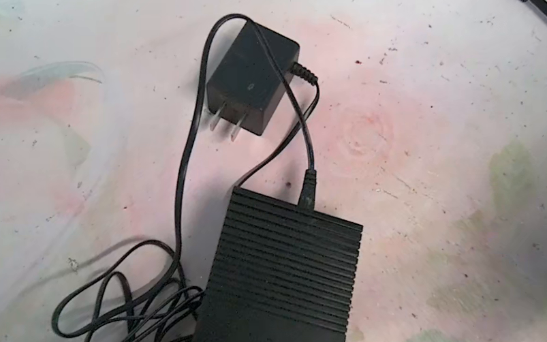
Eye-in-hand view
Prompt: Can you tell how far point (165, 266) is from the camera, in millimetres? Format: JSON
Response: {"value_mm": 235}

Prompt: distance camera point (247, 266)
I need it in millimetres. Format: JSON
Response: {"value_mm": 204}

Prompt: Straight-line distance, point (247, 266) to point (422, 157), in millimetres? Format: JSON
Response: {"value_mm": 132}

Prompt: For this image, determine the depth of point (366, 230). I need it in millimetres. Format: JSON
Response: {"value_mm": 250}

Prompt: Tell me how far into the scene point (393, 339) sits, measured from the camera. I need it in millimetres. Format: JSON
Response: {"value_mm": 225}

